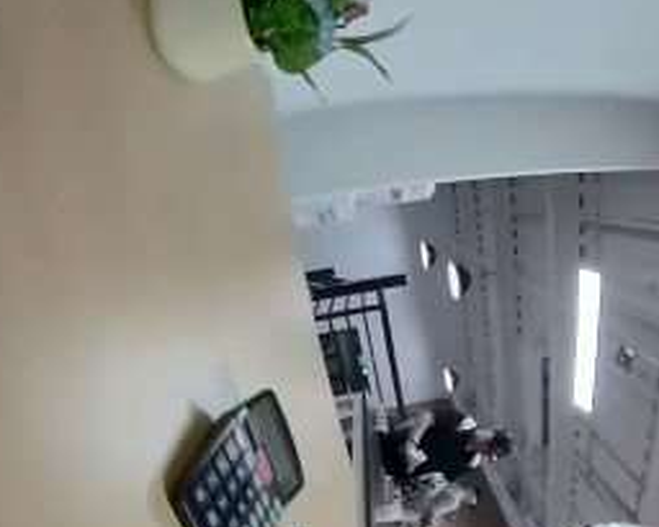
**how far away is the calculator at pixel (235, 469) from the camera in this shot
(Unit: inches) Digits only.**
10.5

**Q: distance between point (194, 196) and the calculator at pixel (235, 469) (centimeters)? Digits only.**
24.6

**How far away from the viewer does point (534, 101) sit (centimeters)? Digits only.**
121.3

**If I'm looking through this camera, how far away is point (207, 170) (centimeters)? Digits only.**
41.9

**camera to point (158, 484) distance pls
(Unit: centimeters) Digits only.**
22.3

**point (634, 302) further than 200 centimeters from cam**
Yep.

